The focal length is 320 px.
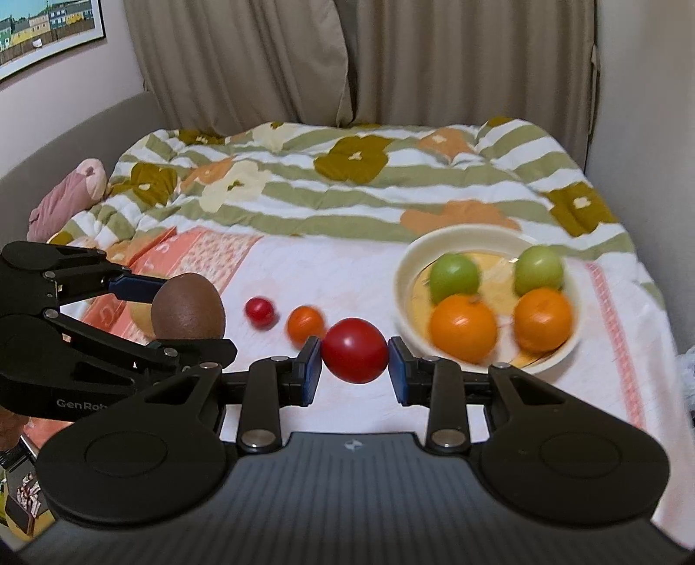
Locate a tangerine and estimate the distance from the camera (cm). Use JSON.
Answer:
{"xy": [306, 324], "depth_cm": 29.0}

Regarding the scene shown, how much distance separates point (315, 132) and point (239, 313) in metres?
1.003

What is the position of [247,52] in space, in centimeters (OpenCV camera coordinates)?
(-45.8, -94.8, 114.0)

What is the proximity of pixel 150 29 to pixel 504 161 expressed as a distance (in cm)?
178.3

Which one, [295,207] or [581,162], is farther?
[581,162]

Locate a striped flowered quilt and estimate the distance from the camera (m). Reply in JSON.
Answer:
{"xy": [348, 187], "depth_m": 0.927}

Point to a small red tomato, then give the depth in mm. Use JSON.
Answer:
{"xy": [259, 310], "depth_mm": 319}

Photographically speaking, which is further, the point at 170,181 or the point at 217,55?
the point at 217,55

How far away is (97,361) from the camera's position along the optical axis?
9.4 centimetres

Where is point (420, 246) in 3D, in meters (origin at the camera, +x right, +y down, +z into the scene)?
(0.076, -0.024, 0.352)

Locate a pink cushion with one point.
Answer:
[65, 200]

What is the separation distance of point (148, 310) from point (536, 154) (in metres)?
1.073

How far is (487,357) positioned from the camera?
266 millimetres

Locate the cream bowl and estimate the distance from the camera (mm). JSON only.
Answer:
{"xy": [406, 278], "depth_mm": 335}

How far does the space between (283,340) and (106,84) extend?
1.695 meters

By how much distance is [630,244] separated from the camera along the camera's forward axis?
20.37 inches

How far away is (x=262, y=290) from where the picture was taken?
1.217 ft

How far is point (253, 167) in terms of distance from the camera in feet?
3.437

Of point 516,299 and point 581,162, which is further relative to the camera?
point 581,162

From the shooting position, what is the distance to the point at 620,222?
0.866 meters

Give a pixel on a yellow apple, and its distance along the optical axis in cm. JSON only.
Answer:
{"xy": [141, 313], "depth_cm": 29.6}

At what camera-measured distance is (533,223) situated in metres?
0.670

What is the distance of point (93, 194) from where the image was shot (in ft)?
2.815
